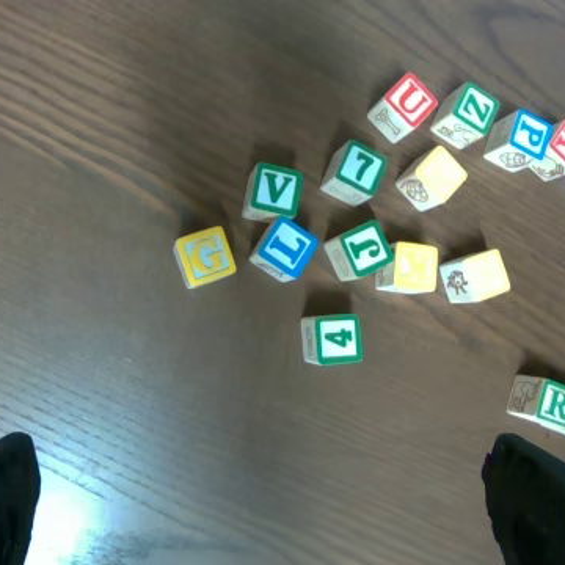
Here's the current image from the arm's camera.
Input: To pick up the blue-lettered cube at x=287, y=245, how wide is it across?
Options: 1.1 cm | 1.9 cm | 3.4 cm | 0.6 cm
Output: 3.4 cm
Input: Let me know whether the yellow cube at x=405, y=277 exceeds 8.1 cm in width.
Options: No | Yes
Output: No
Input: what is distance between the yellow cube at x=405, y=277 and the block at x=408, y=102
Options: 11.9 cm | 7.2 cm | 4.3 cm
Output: 11.9 cm
